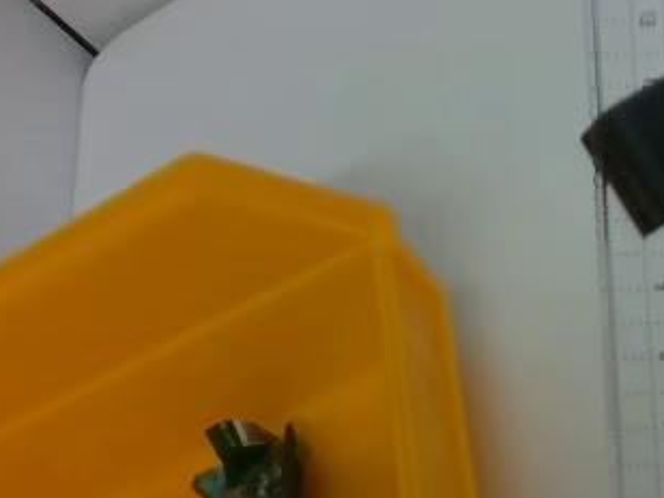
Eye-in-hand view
farther object (the surface at (538, 159) | the surface at (213, 239)) - The surface at (538, 159)
the surface at (153, 211) observed depth - 414mm
the surface at (486, 20) depth value - 557mm
